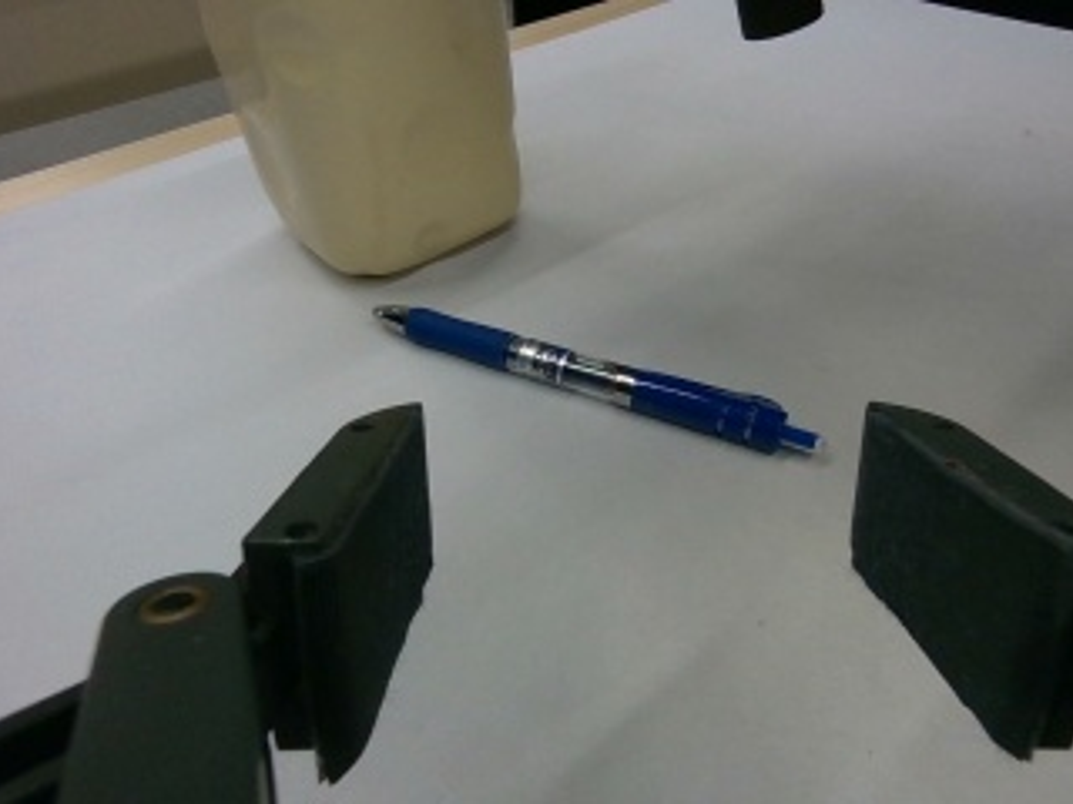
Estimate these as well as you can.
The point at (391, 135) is 6 centimetres above the table.
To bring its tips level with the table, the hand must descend 7 centimetres.
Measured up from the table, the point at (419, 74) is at 7 centimetres.
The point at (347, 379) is 0 centimetres above the table.
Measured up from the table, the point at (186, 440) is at 0 centimetres.
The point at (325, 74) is 8 centimetres above the table.
